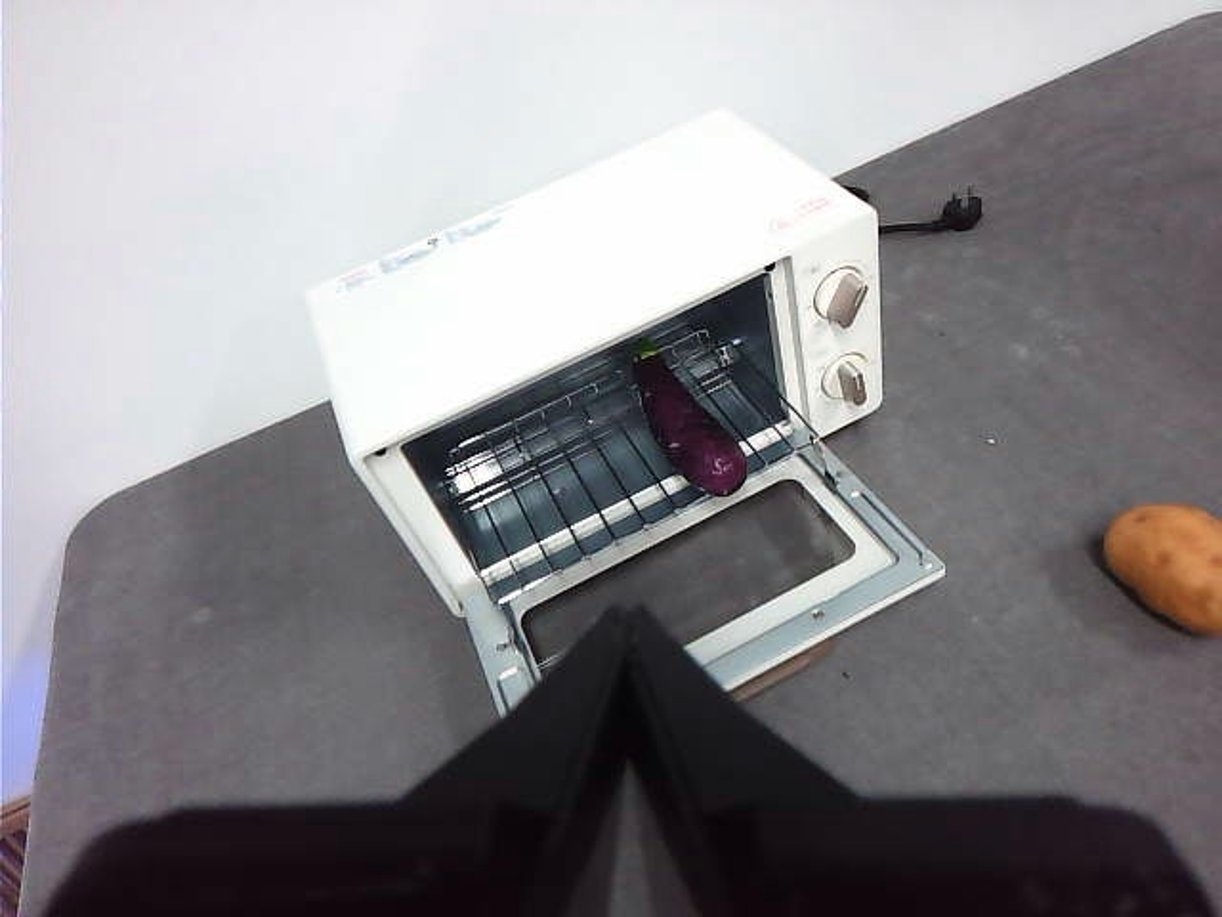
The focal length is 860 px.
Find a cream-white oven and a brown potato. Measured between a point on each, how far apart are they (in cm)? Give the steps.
Cream-white oven: pixel (573, 249), depth: about 59.9 cm
Brown potato: pixel (1167, 568), depth: about 50.3 cm
Offset in the image plane: about 40.6 cm
Depth offset = 59.9 - 50.3 = 9.6 cm
Straight-line distance = sqrt(offset in the image plane^2 + depth offset^2) = sqrt(40.6^2 + 9.6^2) = 41.7 cm
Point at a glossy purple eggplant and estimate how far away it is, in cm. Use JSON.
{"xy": [688, 426], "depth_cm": 58.3}
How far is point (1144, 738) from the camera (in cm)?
49.0
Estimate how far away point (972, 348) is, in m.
0.729
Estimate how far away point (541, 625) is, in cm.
64.4
